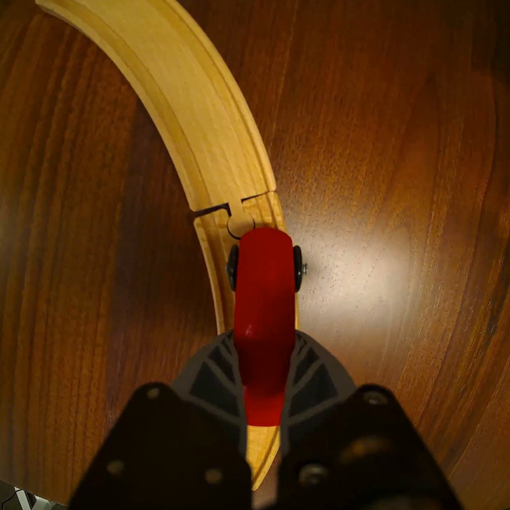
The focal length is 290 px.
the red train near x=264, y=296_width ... 2.3 cm
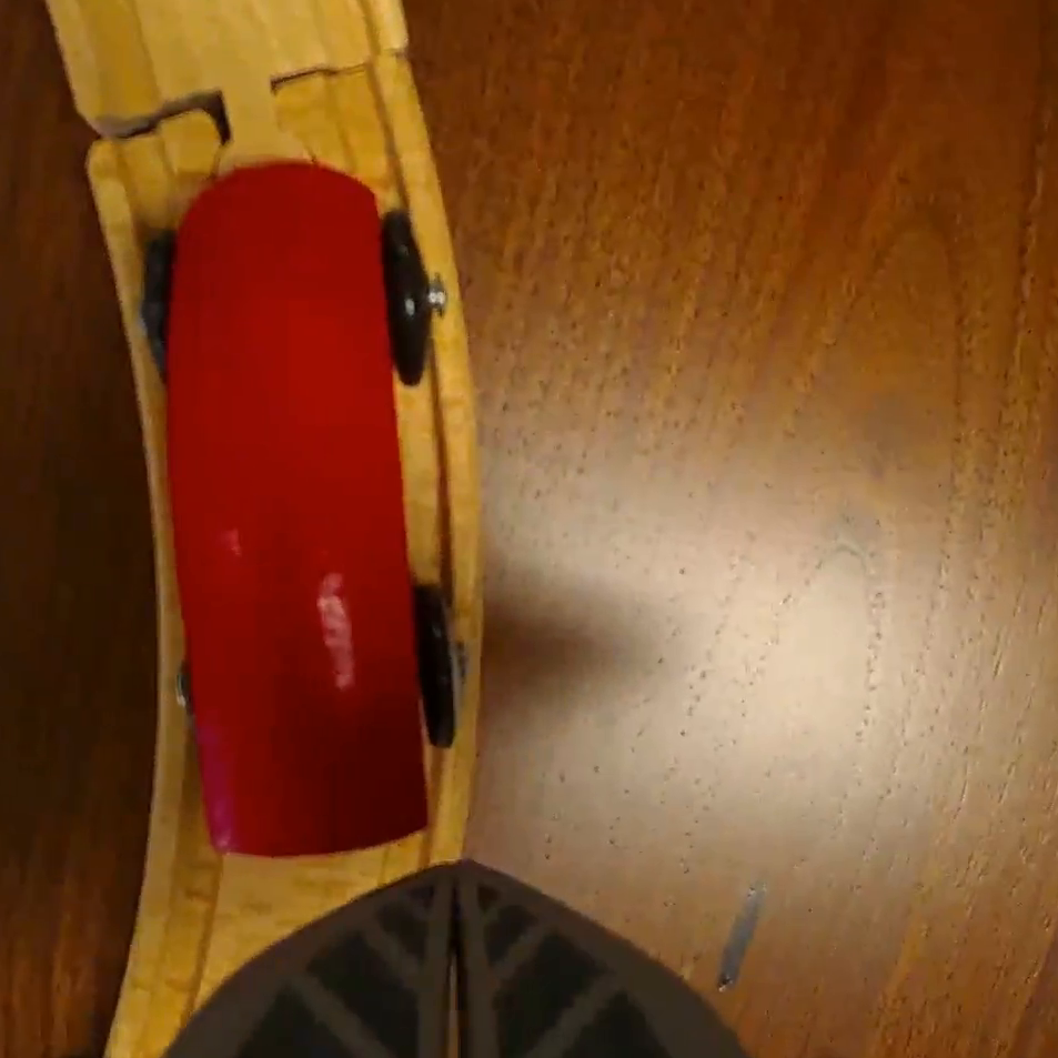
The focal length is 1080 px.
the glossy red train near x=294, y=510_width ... 2.5 cm
